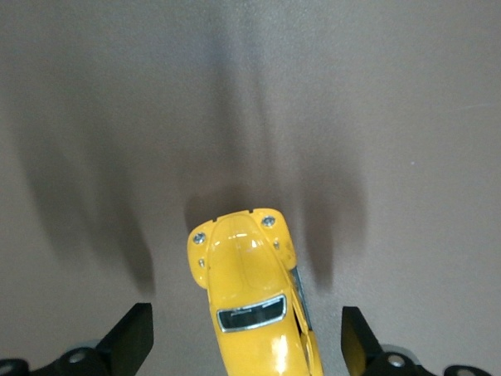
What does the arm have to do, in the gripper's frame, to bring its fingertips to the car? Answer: left by 0.0 cm; up by 4.1 cm; back by 2.5 cm
